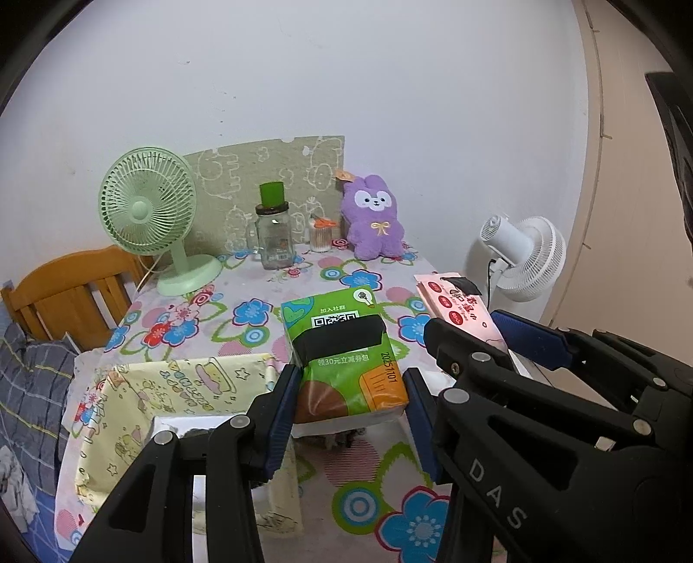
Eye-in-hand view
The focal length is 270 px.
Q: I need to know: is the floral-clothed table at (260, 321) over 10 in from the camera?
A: yes
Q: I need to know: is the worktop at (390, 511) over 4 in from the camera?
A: yes
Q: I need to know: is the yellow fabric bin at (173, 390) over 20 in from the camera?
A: no
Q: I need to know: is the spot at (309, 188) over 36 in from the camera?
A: no
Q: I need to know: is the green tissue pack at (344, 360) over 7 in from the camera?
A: no
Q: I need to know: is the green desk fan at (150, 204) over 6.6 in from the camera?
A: yes
